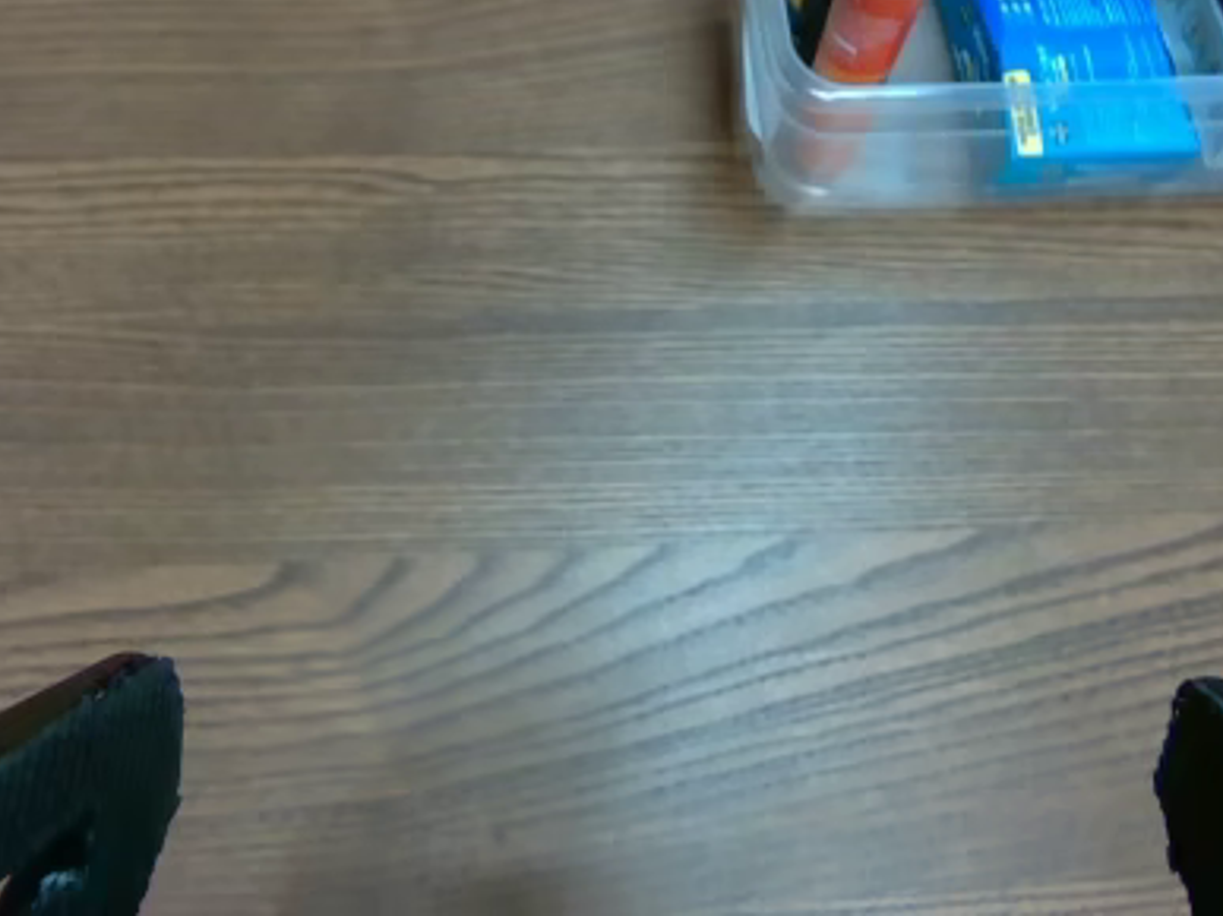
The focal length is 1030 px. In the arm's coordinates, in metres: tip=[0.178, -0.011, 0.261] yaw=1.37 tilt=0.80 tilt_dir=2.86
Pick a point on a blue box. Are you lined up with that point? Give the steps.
Blue box: at (1047, 4)
Where the gripper would land if lowered vertically: (593, 715)
Offset right in the image ≈ 0.174 m
Offset up in the image ≈ 0.273 m
Image right, in the arm's axes = (cos(yaw), sin(yaw)) = (cos(1.37), sin(1.37)) = (0.199, 0.980)
Image up, in the arm's axes = (-sin(yaw), cos(yaw)) = (-0.980, 0.199)
Move = offset right × image right + offset up × image up = 0.174 × (0.199, 0.980) + 0.273 × (-0.980, 0.199) = (-0.233, 0.225) m
Target = tip + move = (0.178, -0.011) + (-0.233, 0.225) = (-0.055, 0.214) m
Distance to move = √((-0.233)² + 0.225²) = 0.324 m
Lined up (within 0.02 m)? 0.324 ≥ 0.02, so no
